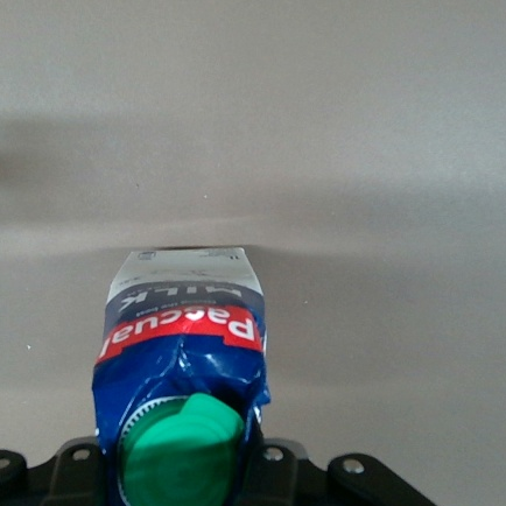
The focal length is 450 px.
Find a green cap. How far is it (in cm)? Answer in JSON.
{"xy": [180, 466], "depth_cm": 11.3}
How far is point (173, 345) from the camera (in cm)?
12.5
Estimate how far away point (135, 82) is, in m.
0.310
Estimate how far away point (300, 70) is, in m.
0.312
